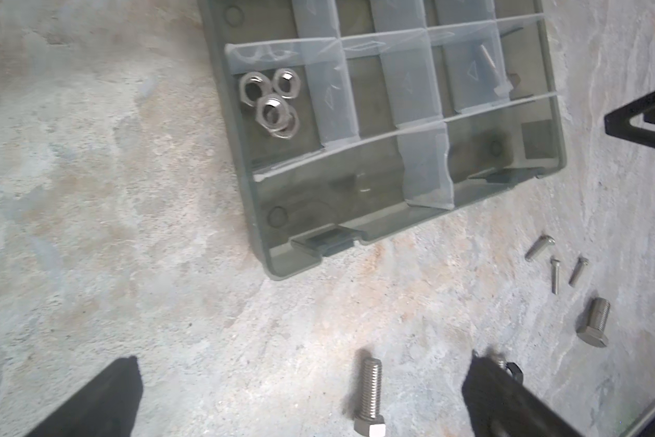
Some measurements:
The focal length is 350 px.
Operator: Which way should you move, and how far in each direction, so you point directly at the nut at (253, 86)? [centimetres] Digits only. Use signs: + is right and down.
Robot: [-3.4, -2.6]
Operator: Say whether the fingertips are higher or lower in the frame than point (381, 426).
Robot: higher
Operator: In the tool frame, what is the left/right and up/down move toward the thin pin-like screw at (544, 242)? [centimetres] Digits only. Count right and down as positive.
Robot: [26.5, 14.5]
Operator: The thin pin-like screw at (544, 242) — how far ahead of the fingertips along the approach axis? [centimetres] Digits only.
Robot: 24.3
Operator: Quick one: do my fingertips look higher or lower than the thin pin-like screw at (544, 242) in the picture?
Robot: lower
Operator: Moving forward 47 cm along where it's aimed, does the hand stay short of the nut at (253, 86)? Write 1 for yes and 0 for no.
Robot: 0
